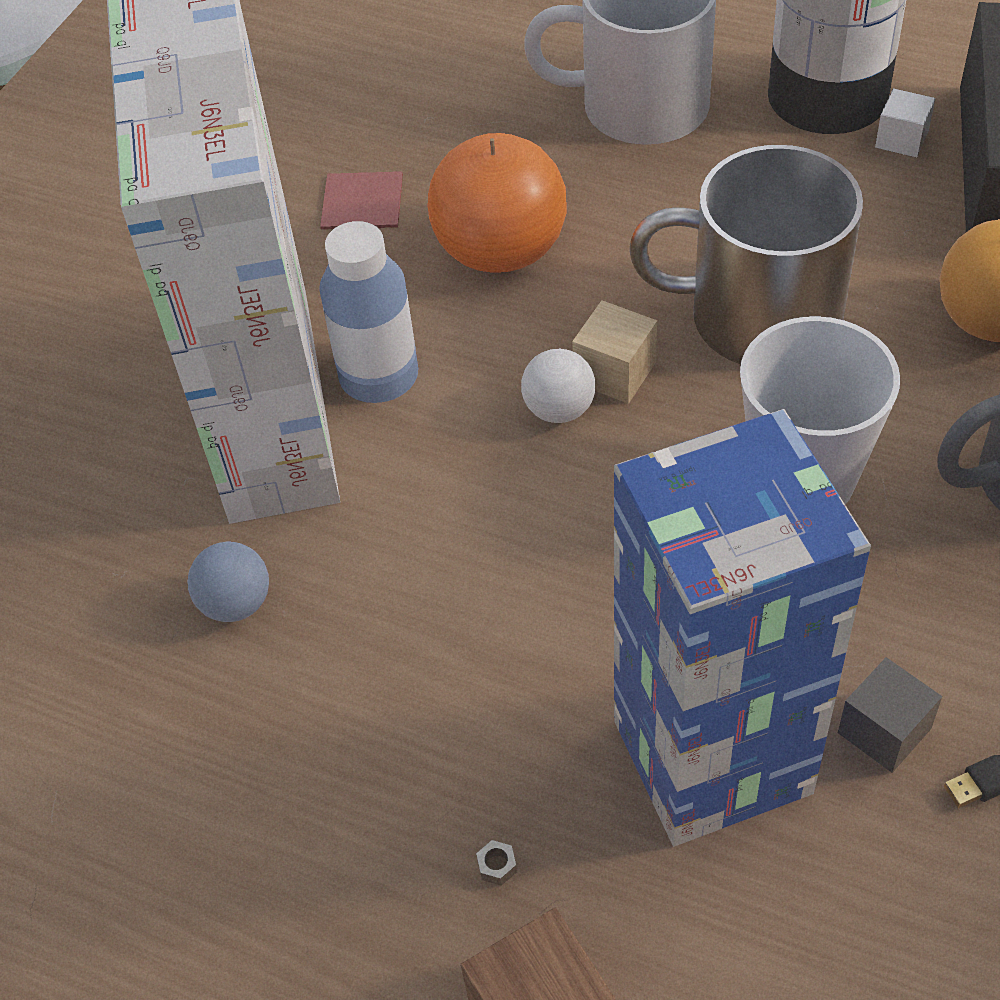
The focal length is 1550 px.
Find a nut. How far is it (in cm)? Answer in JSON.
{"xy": [492, 852], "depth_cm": 69.4}
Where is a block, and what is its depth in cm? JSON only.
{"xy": [617, 349], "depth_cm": 82.9}
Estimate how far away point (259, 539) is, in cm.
81.1
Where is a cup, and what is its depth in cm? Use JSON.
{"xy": [824, 389], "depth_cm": 79.6}
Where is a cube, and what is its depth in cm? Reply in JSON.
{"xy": [904, 122], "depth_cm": 93.6}
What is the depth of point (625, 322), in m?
0.840
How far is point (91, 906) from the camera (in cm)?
69.5
